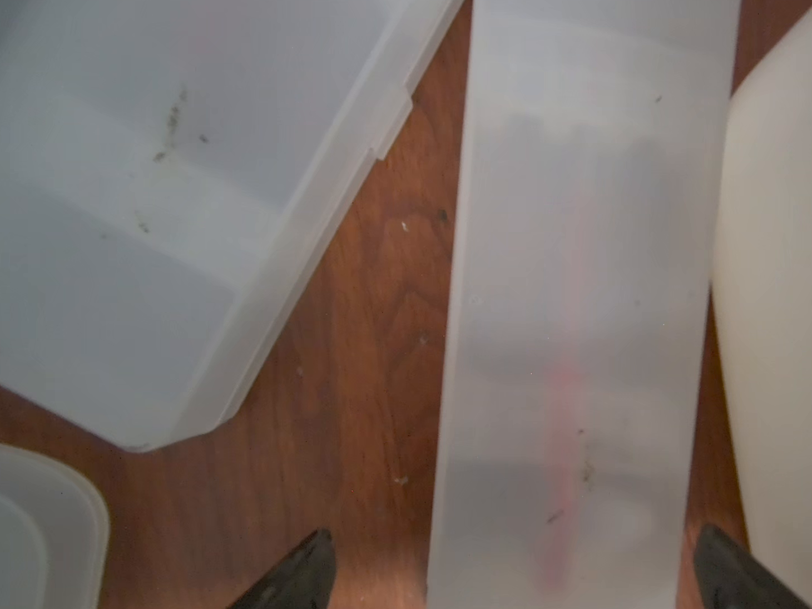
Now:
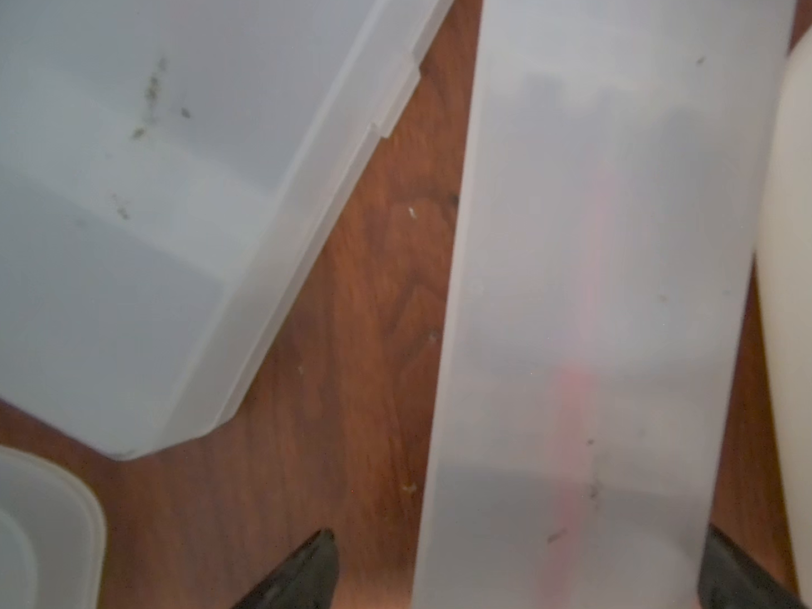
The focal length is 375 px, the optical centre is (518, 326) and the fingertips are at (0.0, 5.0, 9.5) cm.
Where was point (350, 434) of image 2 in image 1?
[345, 430]
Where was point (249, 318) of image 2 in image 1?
[255, 323]
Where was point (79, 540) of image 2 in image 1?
[86, 535]
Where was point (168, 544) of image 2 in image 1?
[170, 538]
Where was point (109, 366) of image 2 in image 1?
[125, 366]
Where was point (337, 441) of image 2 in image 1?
[333, 438]
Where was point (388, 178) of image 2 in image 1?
[382, 196]
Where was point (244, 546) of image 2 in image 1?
[243, 538]
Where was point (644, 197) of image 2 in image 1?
[612, 216]
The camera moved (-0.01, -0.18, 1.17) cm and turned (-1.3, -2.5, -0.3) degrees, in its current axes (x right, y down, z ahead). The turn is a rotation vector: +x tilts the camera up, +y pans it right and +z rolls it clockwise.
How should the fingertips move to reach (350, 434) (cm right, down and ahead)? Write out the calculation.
Match in image 1: (345, 430)
Lens distortion: small
With the camera's turn undone = (345, 430) rotated by (1.3, 2.5, 0.3) degrees = (365, 418)
Disparity in y = 418 − 434 = -16 px
Pixels from centre = 418 − 326 = 92 px
Depth = (focal length × move down − pixels from centre × move ahead) / disparity = (375 × (-0.18) − 92 × 1.17) / (-16) = (-67.5 − 107.64) / (-16) = -175.14 / (-16) = 10.9 cm
Right of the camera ≈ -4.9 cm
Down from the camera ≈ 2.9 cm
From the fingertips = (right, down, depth) − fingertips = (-4.9, 2.9, 10.9) − (0.0, 5.0, 9.5) = (-4.9, -2.1, 1.4) cm
Between the fingers? no
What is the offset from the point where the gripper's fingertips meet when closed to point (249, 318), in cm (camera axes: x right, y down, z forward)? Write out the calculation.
Match in image 1: (255, 323)
Lens distortion: small
With the camera's turn undone = (255, 323) rotated by (1.3, 2.5, 0.3) degrees = (279, 313)
Disparity in x = 279 − 249 = 30 px
Pixels from centre = 279 − 518 = -239 px
Depth = (focal length × move right − pixels from centre × move ahead) / disparity = (375 × (-0.01) − (-239) × 1.17) / 30 = (-3.75 − (-279.63)) / 30 = 275.88 / 30 = 9.2 cm
Right of the camera = (x − centre x) × depth / focal length = (249 − 518) × 9.2 / 375 = -6.6 cm
Down from the camera = (y − centre y) × depth / focal length = (318 − 326) × 9.2 / 375 = -0.2 cm
From the fingertips = (right, down, depth) − fingertips = (-6.6, -0.2, 9.2) − (0.0, 5.0, 9.5) = (-6.6, -5.2, -0.3) cm
Between the fingers? no
